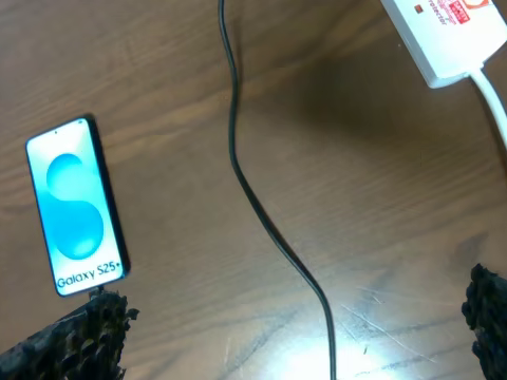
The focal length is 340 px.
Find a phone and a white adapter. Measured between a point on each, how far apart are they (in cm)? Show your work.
Phone: pixel (66, 157), depth ≈ 32.1 cm
White adapter: pixel (452, 31), depth ≈ 25.6 cm
Difference in the image plane ≈ 34.4 cm
Depth difference = 32.1 − 25.6 = 6.5 cm
Total distance = √(difference in the image plane² + depth difference²) = √(34.4² + 6.5²) = 35.0 cm
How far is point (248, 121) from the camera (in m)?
0.30
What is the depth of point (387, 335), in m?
0.27
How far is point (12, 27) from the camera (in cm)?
35.6
